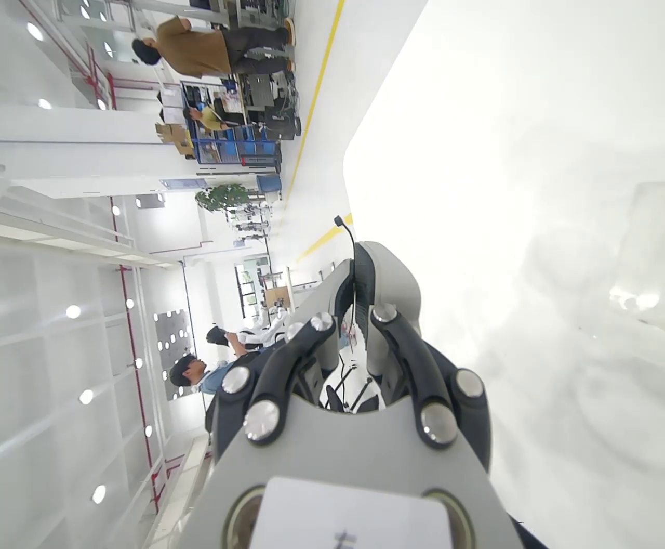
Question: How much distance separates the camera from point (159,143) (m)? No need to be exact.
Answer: roughly 4.2m

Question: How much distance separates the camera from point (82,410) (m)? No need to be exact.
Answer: roughly 3.8m

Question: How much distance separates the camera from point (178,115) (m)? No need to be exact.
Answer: roughly 3.9m

